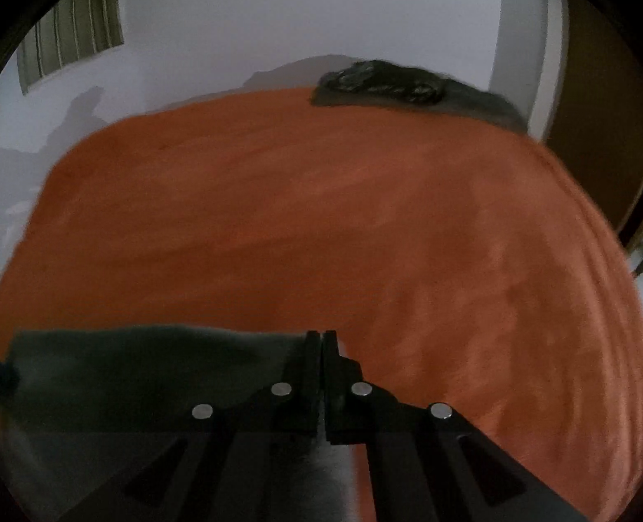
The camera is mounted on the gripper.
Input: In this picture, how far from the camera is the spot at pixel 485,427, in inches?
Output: 4.8 inches
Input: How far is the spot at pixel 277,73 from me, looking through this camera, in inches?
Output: 29.5 inches
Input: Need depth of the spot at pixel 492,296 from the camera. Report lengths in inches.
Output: 7.5 inches
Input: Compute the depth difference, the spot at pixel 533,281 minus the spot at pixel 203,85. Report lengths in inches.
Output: -22.1 inches
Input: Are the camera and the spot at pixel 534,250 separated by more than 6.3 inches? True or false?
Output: true
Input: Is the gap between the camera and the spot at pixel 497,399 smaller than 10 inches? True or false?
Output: true
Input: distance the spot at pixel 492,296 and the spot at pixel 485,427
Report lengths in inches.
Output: 4.6 inches
